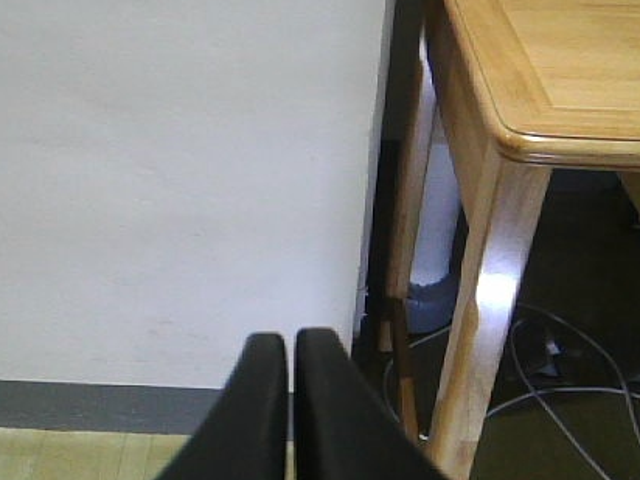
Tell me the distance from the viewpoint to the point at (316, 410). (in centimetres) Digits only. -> 9.3
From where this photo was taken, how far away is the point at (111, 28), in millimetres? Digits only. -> 782
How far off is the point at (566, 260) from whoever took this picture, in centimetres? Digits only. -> 161.8
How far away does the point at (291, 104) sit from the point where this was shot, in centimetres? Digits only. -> 84.0
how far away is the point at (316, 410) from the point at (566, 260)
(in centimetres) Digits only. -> 160.7
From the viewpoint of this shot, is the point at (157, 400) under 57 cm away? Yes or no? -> No
